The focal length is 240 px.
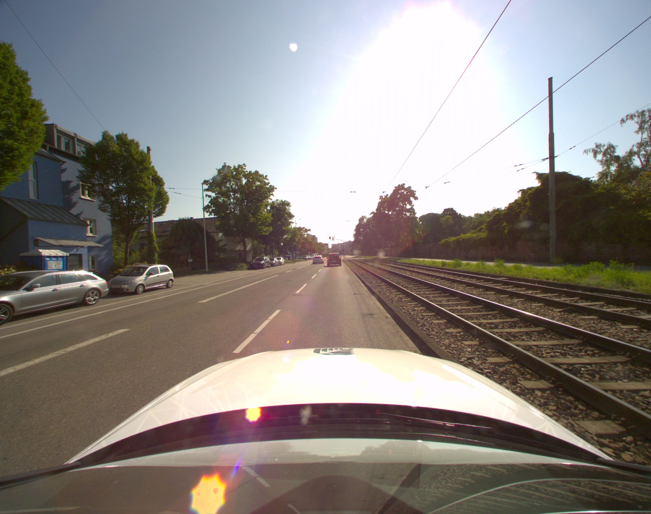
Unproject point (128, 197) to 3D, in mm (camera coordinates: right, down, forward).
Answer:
(-14939, -4224, 18058)

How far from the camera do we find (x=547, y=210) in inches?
646

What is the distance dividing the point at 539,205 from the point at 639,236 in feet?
19.2

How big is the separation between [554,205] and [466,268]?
7006 mm

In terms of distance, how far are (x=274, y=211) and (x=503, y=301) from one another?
44.5 meters

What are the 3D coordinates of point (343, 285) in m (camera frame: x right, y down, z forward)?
(0.64, 1.37, 11.23)

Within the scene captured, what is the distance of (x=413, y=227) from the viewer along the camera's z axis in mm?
55341

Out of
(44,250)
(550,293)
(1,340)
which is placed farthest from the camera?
(44,250)

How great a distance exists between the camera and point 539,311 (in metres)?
5.56

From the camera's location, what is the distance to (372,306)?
6730mm

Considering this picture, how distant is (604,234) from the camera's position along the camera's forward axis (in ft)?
43.0

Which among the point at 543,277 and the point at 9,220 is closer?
the point at 543,277

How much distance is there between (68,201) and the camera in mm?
16945

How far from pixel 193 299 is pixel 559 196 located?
21.7 m

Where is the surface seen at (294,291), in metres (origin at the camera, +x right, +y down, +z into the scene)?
(-1.43, 1.44, 9.89)

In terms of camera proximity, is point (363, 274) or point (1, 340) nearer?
point (1, 340)

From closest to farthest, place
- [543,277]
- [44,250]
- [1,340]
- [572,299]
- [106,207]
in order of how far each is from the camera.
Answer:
[1,340]
[572,299]
[543,277]
[44,250]
[106,207]

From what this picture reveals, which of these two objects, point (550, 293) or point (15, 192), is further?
point (15, 192)

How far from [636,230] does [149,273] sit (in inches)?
1029

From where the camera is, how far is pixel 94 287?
34.7ft

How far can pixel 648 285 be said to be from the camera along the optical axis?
6459 mm

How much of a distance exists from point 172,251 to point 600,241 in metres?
36.2

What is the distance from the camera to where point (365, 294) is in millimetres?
8871
